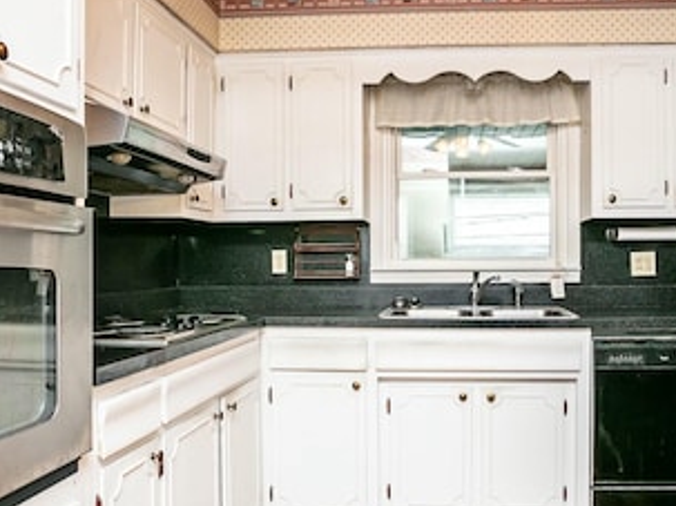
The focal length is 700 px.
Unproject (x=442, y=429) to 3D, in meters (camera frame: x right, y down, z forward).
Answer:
(0.46, 0.76, 2.98)

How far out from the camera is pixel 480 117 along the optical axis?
3.48 meters

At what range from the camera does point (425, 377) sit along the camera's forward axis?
298cm

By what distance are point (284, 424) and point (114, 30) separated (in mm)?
1697

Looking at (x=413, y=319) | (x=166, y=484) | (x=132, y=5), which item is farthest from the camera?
(x=413, y=319)

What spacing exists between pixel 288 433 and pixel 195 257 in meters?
1.12

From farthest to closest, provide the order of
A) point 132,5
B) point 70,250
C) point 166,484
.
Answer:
point 132,5, point 166,484, point 70,250

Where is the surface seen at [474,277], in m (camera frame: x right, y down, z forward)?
(0.69, 0.12, 3.43)

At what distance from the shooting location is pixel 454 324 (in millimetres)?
2939

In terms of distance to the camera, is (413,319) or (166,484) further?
(413,319)

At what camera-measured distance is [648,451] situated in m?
2.82

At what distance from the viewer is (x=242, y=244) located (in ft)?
12.1

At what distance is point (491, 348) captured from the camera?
2919 millimetres

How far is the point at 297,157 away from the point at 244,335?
97 centimetres

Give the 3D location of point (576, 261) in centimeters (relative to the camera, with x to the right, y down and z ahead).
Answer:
(124, 5, 346)

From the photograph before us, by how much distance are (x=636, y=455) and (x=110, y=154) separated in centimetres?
235

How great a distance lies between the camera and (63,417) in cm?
147

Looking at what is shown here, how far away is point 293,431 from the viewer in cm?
306

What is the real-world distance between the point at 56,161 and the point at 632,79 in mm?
2630

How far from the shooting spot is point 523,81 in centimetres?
344

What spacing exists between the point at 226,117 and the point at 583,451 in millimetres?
2231

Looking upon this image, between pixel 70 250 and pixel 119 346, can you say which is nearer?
pixel 70 250
